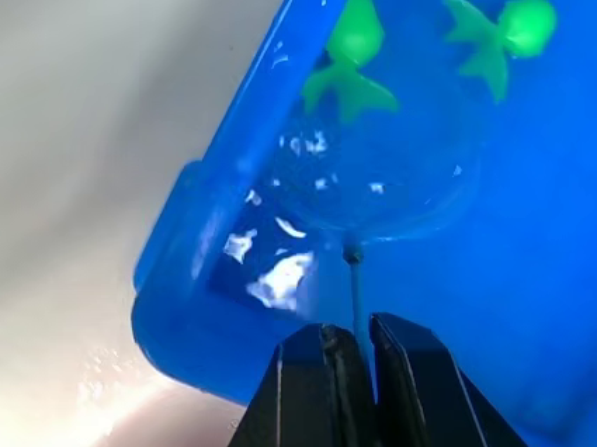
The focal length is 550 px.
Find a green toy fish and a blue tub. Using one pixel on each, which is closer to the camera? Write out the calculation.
Green toy fish: at (523, 30), depth: about 19.2 cm
Blue tub: at (573, 228), depth: about 21.4 cm
Compare the depths: 19.2 < 21.4
Closer to the camera: green toy fish
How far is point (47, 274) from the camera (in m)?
0.176
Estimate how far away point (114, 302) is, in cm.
18.2
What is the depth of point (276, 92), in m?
0.137
